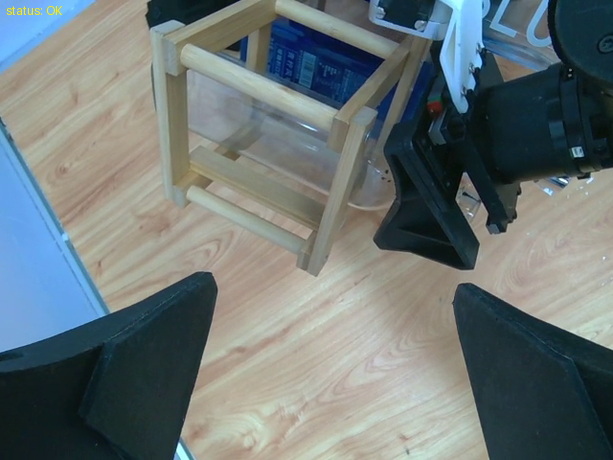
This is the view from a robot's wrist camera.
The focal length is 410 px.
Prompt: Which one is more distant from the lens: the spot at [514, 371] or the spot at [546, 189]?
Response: The spot at [546, 189]

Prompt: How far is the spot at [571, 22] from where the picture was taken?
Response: Approx. 12.9 centimetres

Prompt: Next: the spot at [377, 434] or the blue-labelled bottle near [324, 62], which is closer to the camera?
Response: The blue-labelled bottle near [324, 62]

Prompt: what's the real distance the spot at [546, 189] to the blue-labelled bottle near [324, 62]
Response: Approx. 25.6 centimetres

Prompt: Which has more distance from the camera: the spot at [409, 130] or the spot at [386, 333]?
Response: The spot at [386, 333]

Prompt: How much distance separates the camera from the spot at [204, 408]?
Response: Approx. 46.8 centimetres

